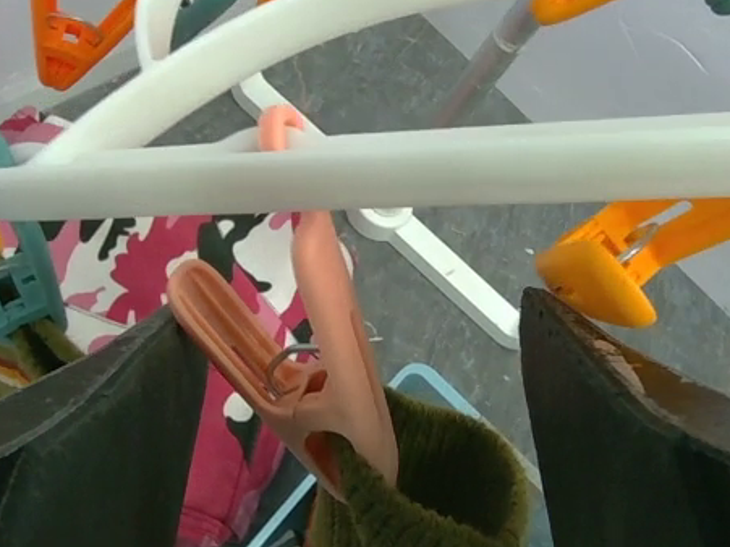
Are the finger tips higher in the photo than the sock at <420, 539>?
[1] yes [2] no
[1]
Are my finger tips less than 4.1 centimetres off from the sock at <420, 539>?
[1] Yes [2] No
[2]
